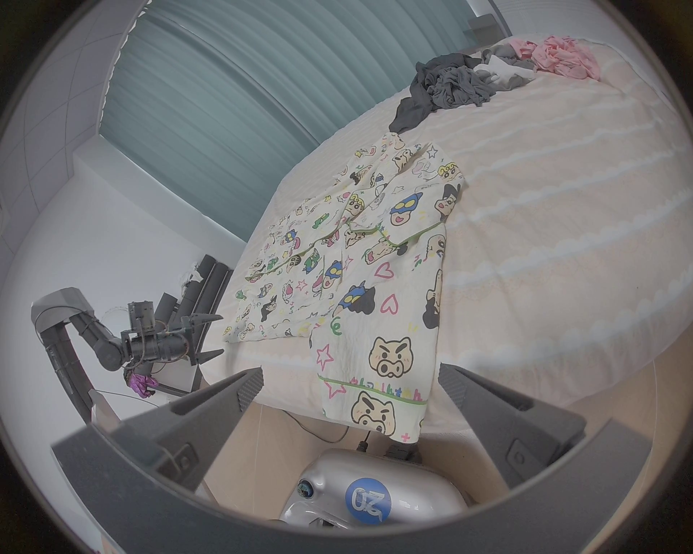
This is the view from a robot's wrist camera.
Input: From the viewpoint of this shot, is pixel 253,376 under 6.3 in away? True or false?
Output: true
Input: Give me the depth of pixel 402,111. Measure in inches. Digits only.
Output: 19.1
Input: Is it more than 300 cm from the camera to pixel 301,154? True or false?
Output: false
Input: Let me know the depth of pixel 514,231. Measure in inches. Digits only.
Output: 5.8
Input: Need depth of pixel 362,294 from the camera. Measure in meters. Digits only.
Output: 0.219
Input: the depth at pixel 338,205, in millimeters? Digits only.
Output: 396
